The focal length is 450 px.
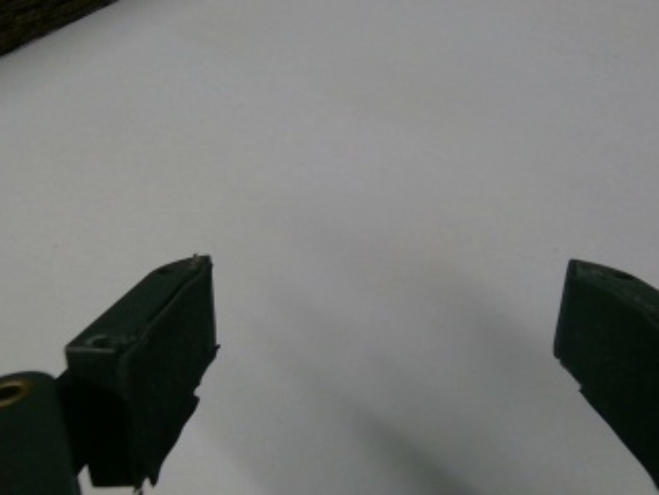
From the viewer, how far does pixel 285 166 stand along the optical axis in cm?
23.3

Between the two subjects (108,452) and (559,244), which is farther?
(559,244)

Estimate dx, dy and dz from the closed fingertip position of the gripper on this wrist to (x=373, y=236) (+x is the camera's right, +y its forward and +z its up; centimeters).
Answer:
(0.8, 8.8, 1.2)

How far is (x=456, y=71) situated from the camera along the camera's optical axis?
0.268 metres

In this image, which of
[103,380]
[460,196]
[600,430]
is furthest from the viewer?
[460,196]

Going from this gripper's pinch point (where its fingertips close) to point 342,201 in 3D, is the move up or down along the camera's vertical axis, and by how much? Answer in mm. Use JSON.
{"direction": "up", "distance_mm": 29}

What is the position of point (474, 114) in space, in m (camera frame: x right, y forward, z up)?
(0.080, 0.243, 0.073)

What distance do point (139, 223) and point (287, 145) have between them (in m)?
0.085

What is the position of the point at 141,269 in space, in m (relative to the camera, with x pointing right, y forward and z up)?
(-0.084, 0.202, -0.010)

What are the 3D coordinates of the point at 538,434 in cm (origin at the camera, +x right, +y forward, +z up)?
(6.9, 14.4, -6.1)

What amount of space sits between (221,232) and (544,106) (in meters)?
0.185

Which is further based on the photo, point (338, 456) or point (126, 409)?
point (338, 456)

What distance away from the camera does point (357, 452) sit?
0.147m

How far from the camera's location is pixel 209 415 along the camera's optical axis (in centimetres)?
16.0

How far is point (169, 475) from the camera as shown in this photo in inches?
5.88

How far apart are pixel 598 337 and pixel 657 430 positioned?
0.059ft

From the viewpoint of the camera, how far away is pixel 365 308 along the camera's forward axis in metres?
0.179

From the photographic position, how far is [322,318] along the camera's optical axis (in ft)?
0.585

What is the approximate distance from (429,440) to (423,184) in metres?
0.117

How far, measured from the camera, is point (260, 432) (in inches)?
6.09

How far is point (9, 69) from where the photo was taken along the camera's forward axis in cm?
32.2

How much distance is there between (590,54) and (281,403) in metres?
0.267

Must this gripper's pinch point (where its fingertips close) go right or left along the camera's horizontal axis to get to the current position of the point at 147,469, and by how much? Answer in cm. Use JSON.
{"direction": "left", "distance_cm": 4.0}

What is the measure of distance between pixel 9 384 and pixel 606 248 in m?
0.201

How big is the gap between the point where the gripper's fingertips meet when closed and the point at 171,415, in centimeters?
5.7

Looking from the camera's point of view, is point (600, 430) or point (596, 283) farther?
point (600, 430)

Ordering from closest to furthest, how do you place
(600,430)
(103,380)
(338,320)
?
(103,380)
(600,430)
(338,320)
